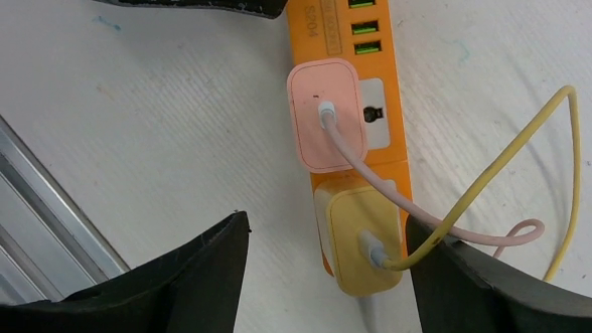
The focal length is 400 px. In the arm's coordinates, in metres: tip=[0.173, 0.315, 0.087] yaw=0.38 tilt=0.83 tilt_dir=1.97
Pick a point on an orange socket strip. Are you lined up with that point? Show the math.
Orange socket strip: at (336, 8)
Spot straight below the gripper: (326, 221)
Error right in the image: about 0.002 m
Error up in the image: about 0.095 m
Image right, in the arm's axes = (cos(yaw), sin(yaw)) = (cos(0.38), sin(0.38)) = (0.929, 0.371)
Image up, in the arm's axes = (-sin(yaw), cos(yaw)) = (-0.371, 0.929)
Move = error right * image right + error up * image up = 0.002 * (0.929, 0.371) + 0.095 * (-0.371, 0.929) = (-0.033, 0.089) m
Goal = tip + move = (0.173, 0.315) + (-0.033, 0.089) = (0.140, 0.404) m
Length of the move = sqrt((-0.033)^2 + 0.089^2) = 0.095 m
Lined up (within 0.02 m)? 0.095 >= 0.02, so no
